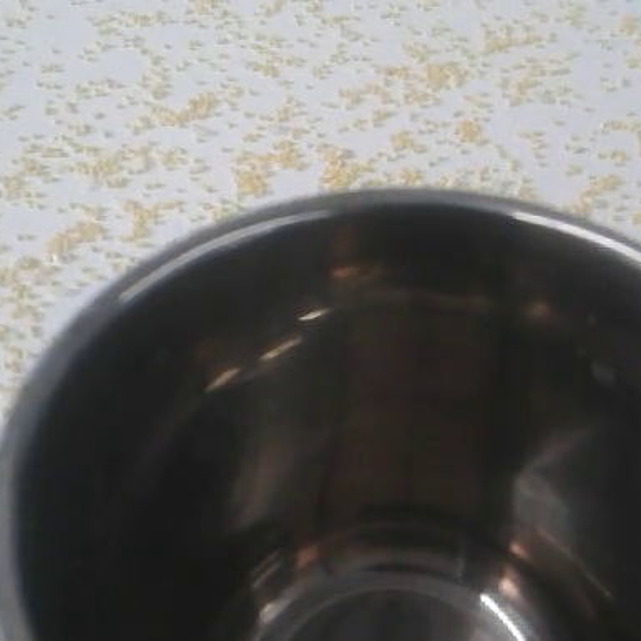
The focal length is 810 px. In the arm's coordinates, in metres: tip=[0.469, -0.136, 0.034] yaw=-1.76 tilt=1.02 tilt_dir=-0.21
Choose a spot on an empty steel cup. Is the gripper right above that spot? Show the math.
Empty steel cup: at (422, 500)
Where the gripper would land: (391, 623)
Gap right in the image ≈ 0.005 m
Gap up in the image ≈ 0.015 m
Image right, in the arm's axes = (cos(yaw), sin(yaw)) = (cos(-1.76), sin(-1.76)) = (-0.188, -0.982)
Image up, in the arm's axes = (-sin(yaw), cos(yaw)) = (0.982, -0.188)
Move = gap right × image right + gap up × image up = 0.005 × (-0.188, -0.982) + 0.015 × (0.982, -0.188) = (0.014, -0.008) m
New position = tip + move = (0.469, -0.136) + (0.014, -0.008) = (0.483, -0.144) m
Distance to move = √(0.014² + (-0.008)²) = 0.016 m
Lined up (within 0.02 m)? 0.016 < 0.02, so yes
